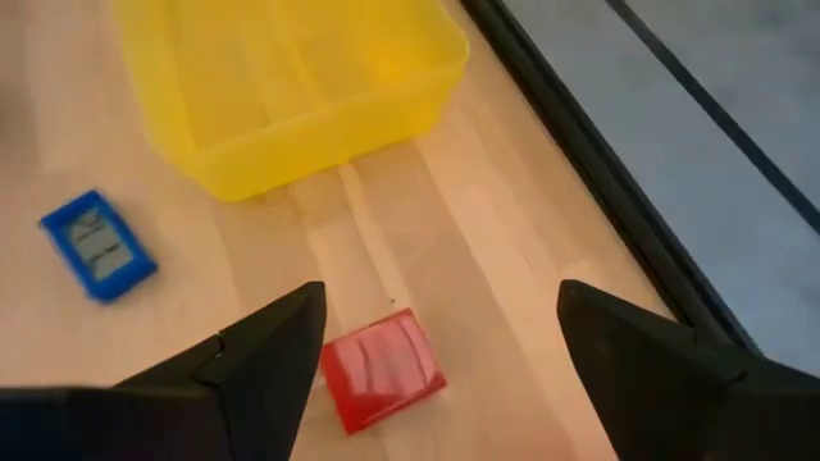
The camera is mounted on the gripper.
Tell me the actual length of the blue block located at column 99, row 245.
Best guess, 6.5cm.
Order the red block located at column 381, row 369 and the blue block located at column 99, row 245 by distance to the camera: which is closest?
Looks like the red block.
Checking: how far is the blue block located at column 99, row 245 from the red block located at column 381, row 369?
Around 18.0cm, point to point.
